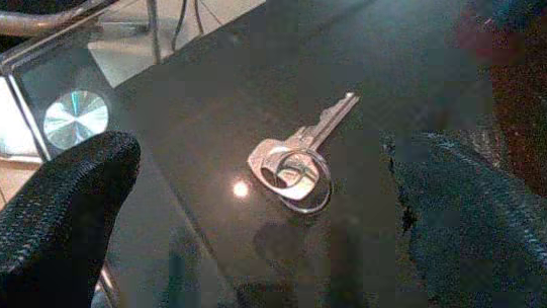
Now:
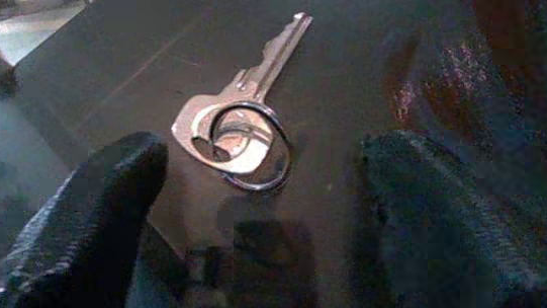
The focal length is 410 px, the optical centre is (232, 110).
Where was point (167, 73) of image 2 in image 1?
[240, 115]
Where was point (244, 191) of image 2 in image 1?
[292, 213]
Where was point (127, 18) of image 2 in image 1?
[214, 67]
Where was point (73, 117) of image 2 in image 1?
[165, 136]
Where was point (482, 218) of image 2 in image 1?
on the gripper
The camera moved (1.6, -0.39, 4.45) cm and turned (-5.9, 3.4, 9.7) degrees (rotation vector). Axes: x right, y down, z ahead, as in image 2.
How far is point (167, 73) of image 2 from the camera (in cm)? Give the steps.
Same point in image 1: (240, 115)
Lens distortion: small
Without the rotation = (240, 115) rotated by (5.9, -3.4, -9.7) degrees = (213, 73)
Disparity in x = 213 - 167 = 46 px
Pixels from centre = 213 - 232 = -19 px
Depth = (focal length * move right - pixels from centre * move ahead) / disparity = (410 * 1.6 - (-19) * 4.45) / 46 = (656 - (-84.55)) / 46 = 740.55 / 46 = 16.1 cm
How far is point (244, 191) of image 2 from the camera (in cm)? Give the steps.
Same point in image 1: (292, 213)
Lens distortion: small
Without the rotation = (292, 213) rotated by (5.9, -3.4, -9.7) degrees = (279, 160)
Disparity in x = 279 - 244 = 35 px
Pixels from centre = 279 - 232 = 47 px
Depth = (focal length * move right - pixels from centre * move ahead) / disparity = (410 * 1.6 - 47 * 4.45) / 35 = (656 - 209.15) / 35 = 446.85 / 35 = 12.8 cm
